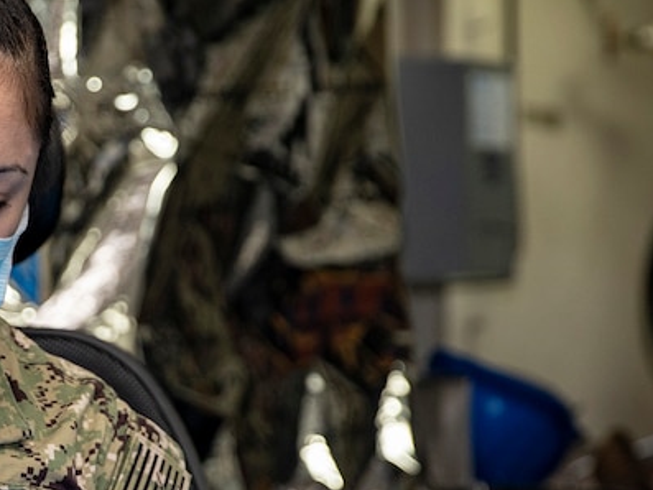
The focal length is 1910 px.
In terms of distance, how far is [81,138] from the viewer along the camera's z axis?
2.76 metres

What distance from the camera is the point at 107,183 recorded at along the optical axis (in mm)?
2787

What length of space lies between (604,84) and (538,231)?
0.60 metres

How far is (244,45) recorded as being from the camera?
2946mm

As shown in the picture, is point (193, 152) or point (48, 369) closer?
point (48, 369)

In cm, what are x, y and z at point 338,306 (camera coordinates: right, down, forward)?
(2, 10, 302)

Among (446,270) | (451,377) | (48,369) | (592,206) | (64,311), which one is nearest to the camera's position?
(48,369)

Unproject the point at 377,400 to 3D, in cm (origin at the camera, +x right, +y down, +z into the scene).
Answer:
(8, 24, 301)

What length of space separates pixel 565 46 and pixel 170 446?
13.7ft

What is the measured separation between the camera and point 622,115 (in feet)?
19.5

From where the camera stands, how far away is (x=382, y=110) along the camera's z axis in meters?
3.08

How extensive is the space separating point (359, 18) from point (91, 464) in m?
1.63

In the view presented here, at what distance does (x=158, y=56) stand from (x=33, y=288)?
1.70 ft

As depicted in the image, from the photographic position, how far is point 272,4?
2982 millimetres

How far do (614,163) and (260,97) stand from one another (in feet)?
10.1

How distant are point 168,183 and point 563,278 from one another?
2911mm

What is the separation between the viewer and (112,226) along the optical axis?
278 centimetres

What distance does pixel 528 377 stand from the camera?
212 inches

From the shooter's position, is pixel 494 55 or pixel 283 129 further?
pixel 494 55

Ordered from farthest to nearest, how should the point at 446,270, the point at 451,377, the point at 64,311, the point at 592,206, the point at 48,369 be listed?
the point at 592,206, the point at 446,270, the point at 451,377, the point at 64,311, the point at 48,369

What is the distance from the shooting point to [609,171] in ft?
19.2

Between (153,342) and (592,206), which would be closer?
(153,342)

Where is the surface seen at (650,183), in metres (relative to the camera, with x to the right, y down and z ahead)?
(1.00, -0.19, 6.04)
